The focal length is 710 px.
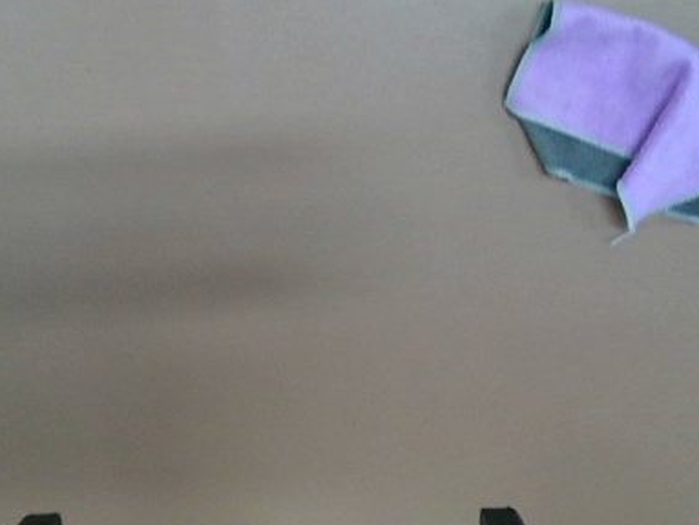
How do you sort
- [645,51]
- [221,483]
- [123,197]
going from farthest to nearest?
[221,483]
[123,197]
[645,51]

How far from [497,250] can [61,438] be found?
44.1 centimetres

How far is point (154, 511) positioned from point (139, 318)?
0.20 metres

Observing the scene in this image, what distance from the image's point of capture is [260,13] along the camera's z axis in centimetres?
54.6

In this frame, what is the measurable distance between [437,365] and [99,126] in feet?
1.16

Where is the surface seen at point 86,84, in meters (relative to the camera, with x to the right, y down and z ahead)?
(-0.214, -0.144, 0.564)

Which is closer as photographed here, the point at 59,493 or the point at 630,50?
the point at 630,50

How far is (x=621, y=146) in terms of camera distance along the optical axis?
0.57 meters

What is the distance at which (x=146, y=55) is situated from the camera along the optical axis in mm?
557

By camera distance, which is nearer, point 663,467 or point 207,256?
point 207,256

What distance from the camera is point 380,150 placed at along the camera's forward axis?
1.891 feet

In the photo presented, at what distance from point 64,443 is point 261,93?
0.38 m

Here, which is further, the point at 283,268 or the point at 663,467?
the point at 663,467

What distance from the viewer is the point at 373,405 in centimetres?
64.4

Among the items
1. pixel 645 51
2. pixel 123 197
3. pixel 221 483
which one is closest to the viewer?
pixel 645 51

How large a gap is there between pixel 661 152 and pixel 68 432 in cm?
57.6

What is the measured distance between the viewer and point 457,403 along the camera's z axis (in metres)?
0.64

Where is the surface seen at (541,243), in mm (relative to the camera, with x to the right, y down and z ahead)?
(160, -16, 597)

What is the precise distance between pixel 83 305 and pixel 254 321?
0.15 m

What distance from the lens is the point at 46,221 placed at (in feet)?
1.96

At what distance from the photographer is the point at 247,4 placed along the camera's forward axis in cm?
54.4

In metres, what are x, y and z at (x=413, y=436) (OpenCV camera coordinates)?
(0.058, 0.160, 0.652)

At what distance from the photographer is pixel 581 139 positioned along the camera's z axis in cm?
56.7
